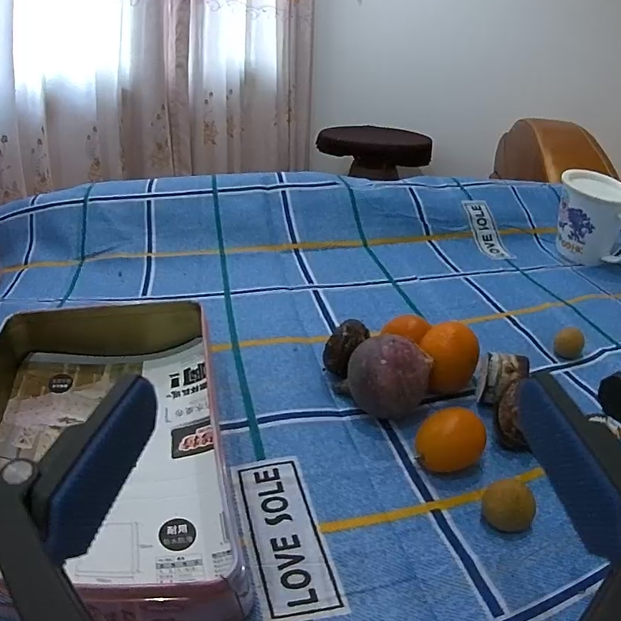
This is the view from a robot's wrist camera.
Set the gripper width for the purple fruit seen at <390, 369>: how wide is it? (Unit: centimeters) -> 4.7 centimeters.
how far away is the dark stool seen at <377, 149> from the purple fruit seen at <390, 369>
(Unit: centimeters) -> 196.3 centimeters.
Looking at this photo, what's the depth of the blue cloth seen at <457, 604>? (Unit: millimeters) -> 139 millimeters.
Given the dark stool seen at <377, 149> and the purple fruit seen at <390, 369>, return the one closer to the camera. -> The purple fruit.
